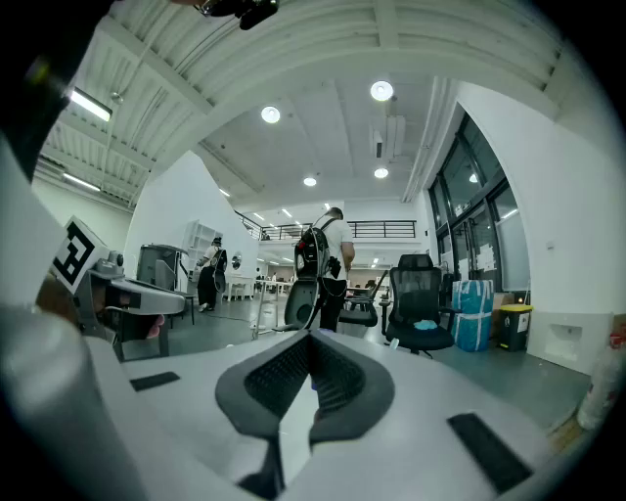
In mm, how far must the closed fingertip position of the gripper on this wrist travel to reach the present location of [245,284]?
4832

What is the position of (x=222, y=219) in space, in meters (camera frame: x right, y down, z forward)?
(-2.478, -0.974, 3.629)

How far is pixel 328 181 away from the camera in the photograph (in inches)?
240.31

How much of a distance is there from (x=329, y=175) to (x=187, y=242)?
5517 mm

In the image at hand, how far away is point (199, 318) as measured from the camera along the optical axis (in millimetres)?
1924

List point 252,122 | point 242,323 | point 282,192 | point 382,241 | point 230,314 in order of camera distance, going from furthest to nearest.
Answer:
point 282,192 > point 382,241 > point 252,122 > point 230,314 > point 242,323

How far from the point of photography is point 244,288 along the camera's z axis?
4.306m

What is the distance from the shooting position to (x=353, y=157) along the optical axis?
15.341ft

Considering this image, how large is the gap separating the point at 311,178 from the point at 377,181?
2840 millimetres

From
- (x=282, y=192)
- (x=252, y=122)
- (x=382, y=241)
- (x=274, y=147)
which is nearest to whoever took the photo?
(x=252, y=122)

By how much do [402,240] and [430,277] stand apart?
462.6cm

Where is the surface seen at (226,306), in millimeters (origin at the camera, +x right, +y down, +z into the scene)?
(-2013, 1204, 3057)

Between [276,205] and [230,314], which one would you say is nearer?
[230,314]

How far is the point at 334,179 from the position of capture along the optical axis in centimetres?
600.2

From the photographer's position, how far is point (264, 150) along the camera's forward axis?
4.579 m

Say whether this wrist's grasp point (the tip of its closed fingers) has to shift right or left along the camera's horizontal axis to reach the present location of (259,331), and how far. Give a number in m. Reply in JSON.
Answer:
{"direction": "left", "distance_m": 0.746}

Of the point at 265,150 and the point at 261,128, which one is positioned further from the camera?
the point at 265,150

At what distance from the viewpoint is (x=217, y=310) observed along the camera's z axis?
2591mm

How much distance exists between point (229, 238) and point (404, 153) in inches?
245.46

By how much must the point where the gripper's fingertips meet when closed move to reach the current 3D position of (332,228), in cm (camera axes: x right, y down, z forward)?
(17.6, -28.7, 116.8)

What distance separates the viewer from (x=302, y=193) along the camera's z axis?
6.507m

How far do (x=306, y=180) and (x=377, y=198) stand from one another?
3026 mm

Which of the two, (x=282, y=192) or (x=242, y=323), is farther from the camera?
(x=282, y=192)

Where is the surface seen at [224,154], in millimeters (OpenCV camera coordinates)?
(-3508, -4017, 4676)

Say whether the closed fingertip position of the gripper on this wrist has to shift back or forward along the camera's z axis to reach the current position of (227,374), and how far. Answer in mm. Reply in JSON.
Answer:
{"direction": "back", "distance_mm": 46}

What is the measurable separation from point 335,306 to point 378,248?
4.891 metres

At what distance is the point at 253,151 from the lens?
4597 millimetres
